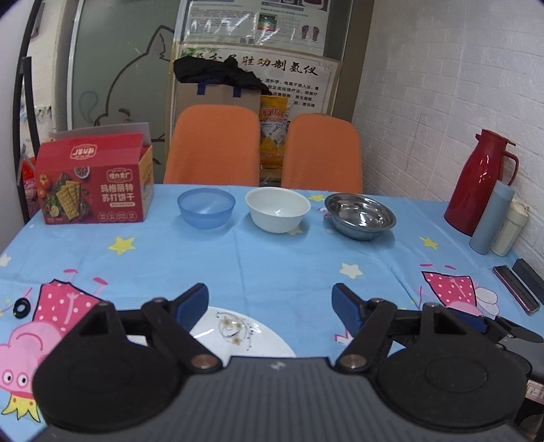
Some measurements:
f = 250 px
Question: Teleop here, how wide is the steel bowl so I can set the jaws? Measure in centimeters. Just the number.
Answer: 13.1

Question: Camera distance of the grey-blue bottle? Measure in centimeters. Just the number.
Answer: 45.0

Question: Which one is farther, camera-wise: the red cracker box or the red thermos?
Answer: red thermos

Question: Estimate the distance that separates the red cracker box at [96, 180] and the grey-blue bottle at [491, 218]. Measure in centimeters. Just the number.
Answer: 82.0

